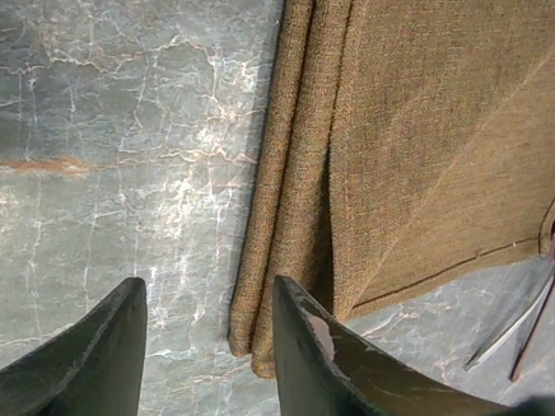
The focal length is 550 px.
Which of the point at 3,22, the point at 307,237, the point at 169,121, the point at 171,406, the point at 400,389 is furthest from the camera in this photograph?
the point at 171,406

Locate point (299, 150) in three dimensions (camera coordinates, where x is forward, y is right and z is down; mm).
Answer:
(197, 7, -20)

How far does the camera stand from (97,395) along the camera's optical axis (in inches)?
3.11

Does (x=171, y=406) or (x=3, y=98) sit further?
(x=171, y=406)

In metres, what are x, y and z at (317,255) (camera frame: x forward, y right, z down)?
(0.231, 0.016, 0.020)

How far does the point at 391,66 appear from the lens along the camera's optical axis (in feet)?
0.69

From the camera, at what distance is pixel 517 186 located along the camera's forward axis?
330 mm

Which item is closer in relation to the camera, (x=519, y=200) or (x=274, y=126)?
(x=274, y=126)

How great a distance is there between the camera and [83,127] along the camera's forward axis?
160mm

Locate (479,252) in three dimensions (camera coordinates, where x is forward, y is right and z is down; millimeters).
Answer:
(343, 119, 27)

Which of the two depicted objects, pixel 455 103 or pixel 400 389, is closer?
pixel 400 389

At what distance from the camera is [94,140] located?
16.4cm

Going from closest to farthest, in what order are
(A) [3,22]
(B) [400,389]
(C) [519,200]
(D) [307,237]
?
(B) [400,389]
(A) [3,22]
(D) [307,237]
(C) [519,200]

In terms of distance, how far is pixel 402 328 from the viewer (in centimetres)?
34.4

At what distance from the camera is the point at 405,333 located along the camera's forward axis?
35.0cm

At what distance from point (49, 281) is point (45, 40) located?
0.08m

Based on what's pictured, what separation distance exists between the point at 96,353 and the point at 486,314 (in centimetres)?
36.9

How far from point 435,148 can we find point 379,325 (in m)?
0.12

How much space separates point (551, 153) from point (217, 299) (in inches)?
8.71

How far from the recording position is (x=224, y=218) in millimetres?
212

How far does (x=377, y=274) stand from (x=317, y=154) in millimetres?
103

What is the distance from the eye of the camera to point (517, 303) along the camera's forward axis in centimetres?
42.9

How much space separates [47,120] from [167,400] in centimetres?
14.7
